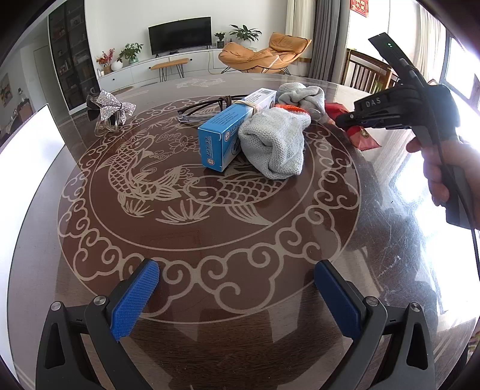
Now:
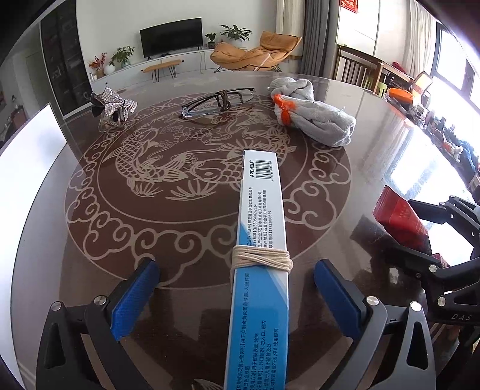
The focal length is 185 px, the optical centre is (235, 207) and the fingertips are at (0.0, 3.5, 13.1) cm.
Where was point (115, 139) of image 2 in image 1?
[111, 145]
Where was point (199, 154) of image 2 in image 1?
[195, 169]
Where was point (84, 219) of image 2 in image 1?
[75, 234]
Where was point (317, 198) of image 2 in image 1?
[321, 227]
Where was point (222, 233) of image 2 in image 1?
[213, 266]
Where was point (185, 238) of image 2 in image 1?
[174, 268]
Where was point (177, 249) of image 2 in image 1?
[165, 280]
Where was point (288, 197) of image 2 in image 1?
[289, 225]
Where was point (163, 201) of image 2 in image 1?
[152, 223]
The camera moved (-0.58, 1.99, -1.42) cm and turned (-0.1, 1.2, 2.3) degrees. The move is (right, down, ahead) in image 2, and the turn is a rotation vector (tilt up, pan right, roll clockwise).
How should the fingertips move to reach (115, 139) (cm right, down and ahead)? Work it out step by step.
Same point in image 1: (111, 145)
Lens distortion: too large to triangulate
Depth by eye: about 21.3 cm
Right of the camera: about -17.2 cm
Down from the camera: about -9.9 cm
Offset = (right, down, depth) - fingertips = (-17.2, -9.9, 21.3) - (0.0, 3.5, 13.1) = (-17.2, -13.4, 8.2) cm
Between the fingers? no
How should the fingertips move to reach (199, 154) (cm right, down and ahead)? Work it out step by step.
Same point in image 1: (195, 169)
Lens distortion: too large to triangulate
Depth by eye: about 18.0 cm
Right of the camera: about -3.6 cm
Down from the camera: about -5.4 cm
Offset = (right, down, depth) - fingertips = (-3.6, -5.4, 18.0) - (0.0, 3.5, 13.1) = (-3.6, -8.9, 4.9) cm
Between the fingers? no
